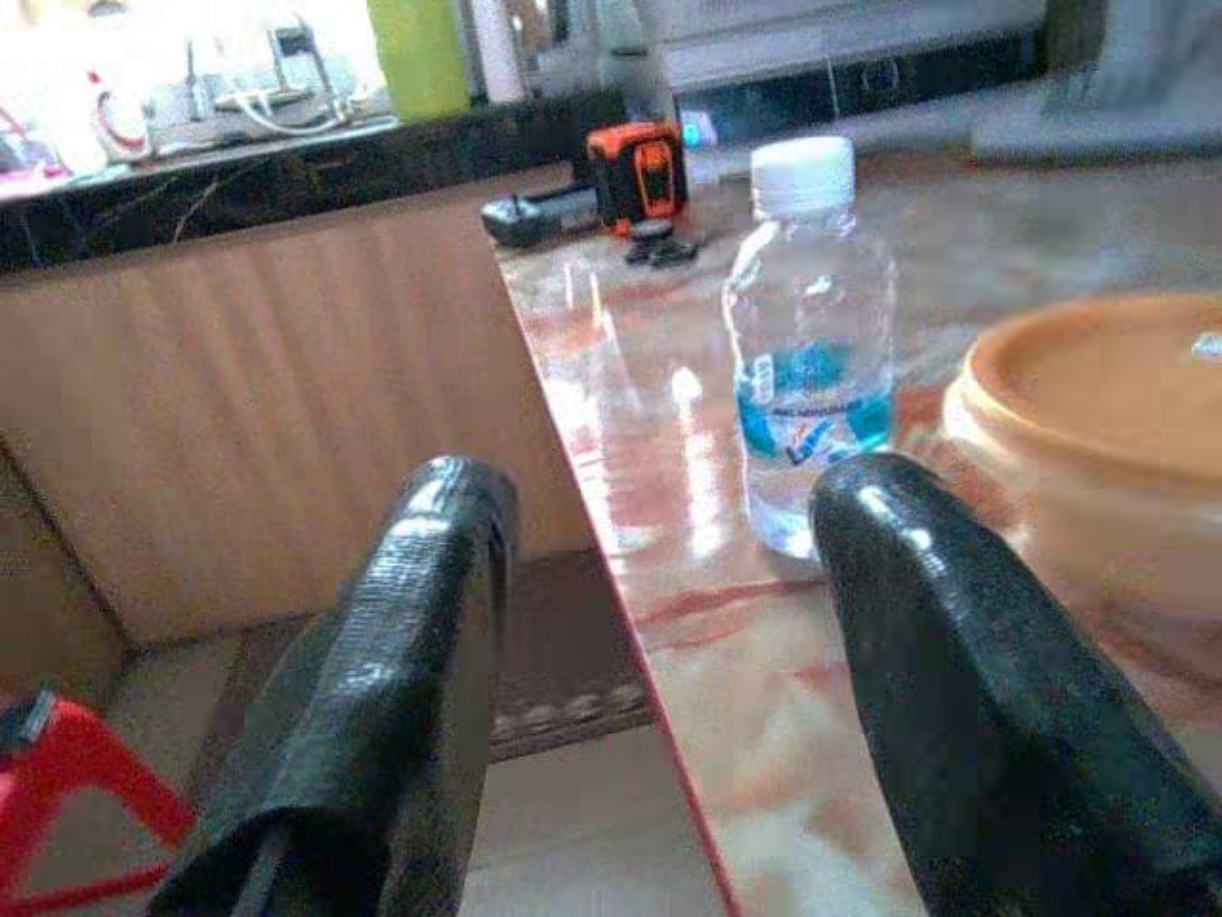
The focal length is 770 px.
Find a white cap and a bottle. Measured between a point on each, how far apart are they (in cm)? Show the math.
White cap: pixel (804, 172), depth ≈ 23.1 cm
Bottle: pixel (808, 297), depth ≈ 24.3 cm
Gap across the image ≈ 3.5 cm
Depth gap = 24.3 - 23.1 = 1.2 cm
Straight-line distance = √(gap across the image² + depth gap²) = √(3.5² + 1.2²) = 3.7 cm
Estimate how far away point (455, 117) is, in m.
1.073
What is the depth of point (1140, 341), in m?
0.280
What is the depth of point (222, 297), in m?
1.187
